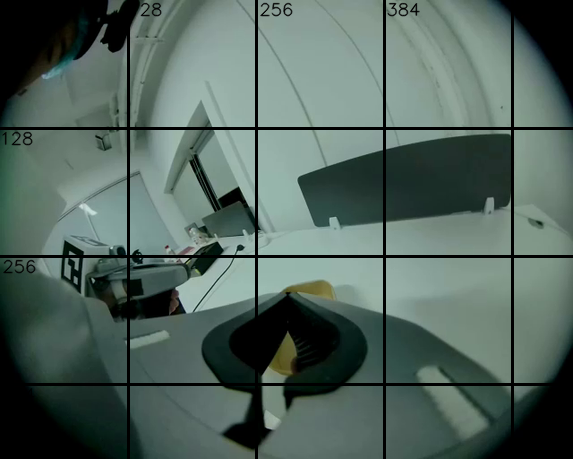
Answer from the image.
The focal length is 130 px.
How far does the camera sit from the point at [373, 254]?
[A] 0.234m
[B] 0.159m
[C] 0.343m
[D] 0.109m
C
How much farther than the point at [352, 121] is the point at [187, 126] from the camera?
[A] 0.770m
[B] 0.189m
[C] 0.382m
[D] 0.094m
C
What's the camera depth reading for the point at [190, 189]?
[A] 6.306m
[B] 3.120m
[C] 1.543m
C
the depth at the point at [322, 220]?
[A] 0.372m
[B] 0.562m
B
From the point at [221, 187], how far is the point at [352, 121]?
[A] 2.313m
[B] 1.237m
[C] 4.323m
B
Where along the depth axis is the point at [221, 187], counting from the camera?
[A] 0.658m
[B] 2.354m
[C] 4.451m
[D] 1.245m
D
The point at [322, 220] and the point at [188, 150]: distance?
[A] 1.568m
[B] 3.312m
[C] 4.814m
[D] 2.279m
A
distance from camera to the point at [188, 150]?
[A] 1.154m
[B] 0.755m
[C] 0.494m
A
